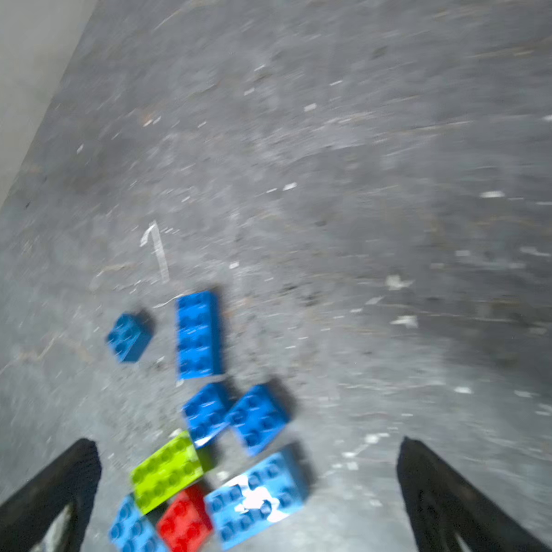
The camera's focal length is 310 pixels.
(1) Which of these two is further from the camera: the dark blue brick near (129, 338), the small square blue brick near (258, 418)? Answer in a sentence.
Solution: Comparing how far the dark blue brick near (129, 338) and the small square blue brick near (258, 418) are from the camera, the farther is the dark blue brick.
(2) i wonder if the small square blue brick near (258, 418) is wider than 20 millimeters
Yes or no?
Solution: Yes
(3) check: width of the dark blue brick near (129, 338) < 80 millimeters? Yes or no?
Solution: Yes
